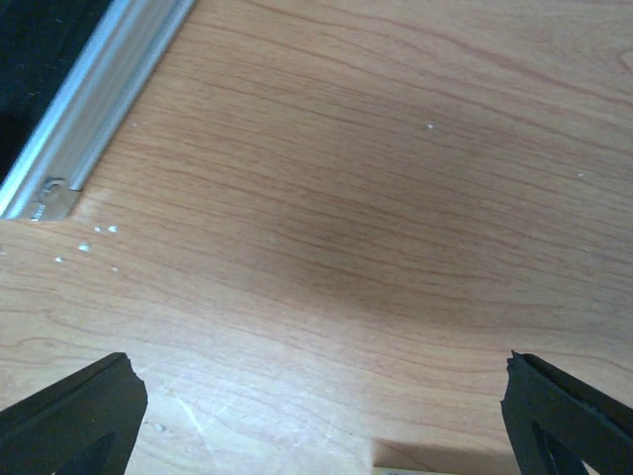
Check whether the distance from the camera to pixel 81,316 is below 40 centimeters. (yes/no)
Yes
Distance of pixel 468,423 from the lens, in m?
0.149 meters.
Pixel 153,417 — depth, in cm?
About 16.1 centimeters from the camera.
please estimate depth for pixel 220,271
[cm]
Its depth is about 15.8 centimeters.
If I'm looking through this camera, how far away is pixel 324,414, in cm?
15.5 centimeters from the camera.
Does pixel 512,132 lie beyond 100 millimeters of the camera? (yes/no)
Yes
